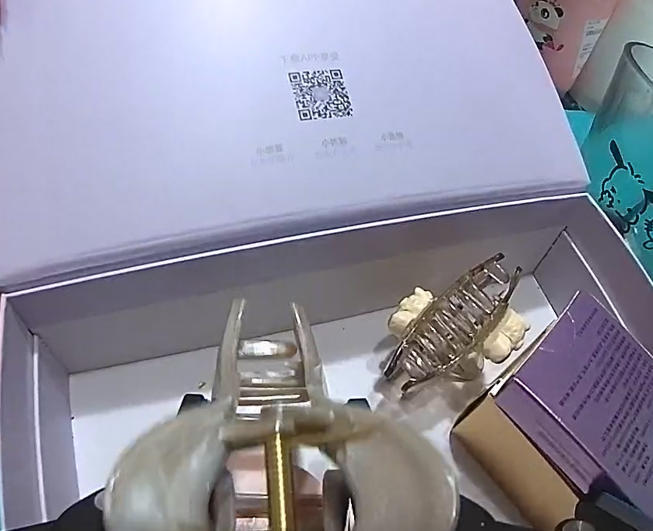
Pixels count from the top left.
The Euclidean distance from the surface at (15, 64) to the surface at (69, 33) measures 2.2 cm.
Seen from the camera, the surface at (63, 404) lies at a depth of 14.2 cm.
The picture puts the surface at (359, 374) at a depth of 17.5 cm.
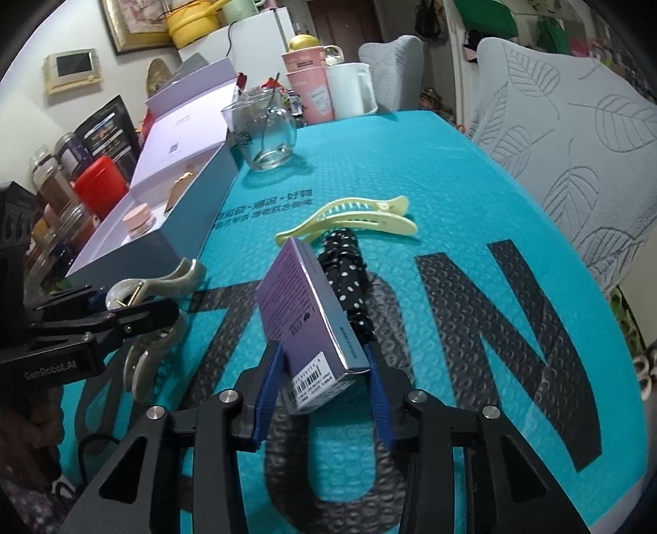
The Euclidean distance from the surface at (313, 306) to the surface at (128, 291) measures 14.5 cm.
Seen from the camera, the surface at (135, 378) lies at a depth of 12.8 cm.
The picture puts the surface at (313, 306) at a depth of 11.4 cm.
